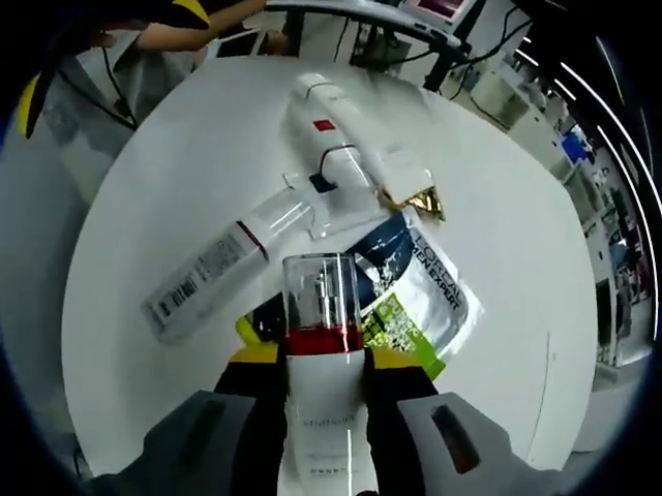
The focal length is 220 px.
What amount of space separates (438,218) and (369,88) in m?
0.230

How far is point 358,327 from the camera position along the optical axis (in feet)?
0.340

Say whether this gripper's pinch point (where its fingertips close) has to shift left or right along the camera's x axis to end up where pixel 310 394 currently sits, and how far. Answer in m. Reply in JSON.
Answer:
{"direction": "left", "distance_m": 0.019}

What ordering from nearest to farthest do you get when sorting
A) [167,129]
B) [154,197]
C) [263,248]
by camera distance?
[263,248]
[154,197]
[167,129]

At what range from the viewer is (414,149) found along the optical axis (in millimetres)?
218

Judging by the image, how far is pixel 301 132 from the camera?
16.9 centimetres

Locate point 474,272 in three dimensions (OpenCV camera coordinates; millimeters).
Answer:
(139, 21, 173)

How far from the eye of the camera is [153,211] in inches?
5.47

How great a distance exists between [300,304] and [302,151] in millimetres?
140

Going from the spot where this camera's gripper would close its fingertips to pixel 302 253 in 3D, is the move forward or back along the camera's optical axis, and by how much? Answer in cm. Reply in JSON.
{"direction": "forward", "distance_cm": 2.1}

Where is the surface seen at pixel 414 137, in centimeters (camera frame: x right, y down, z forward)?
(10.6, -13.6, 22.7)

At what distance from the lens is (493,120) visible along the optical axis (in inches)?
83.92

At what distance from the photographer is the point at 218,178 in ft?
0.526

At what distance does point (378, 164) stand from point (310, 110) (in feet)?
0.269

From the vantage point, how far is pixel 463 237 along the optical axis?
185 mm

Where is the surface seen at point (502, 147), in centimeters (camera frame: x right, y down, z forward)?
(35.7, -20.9, 30.4)

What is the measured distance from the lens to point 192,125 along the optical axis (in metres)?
0.179

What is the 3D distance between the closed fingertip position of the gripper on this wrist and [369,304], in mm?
29

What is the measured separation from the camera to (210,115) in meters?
0.188

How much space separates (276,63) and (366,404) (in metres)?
0.429

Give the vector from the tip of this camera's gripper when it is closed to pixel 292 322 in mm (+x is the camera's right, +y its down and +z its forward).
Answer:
(-28, -19, -25)

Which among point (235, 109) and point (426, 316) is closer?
point (426, 316)

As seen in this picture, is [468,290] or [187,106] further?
[187,106]

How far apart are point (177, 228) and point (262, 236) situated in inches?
3.15

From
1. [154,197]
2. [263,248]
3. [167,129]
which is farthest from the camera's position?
[167,129]

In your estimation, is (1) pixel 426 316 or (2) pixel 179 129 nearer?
(1) pixel 426 316

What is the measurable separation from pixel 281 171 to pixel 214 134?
0.295ft
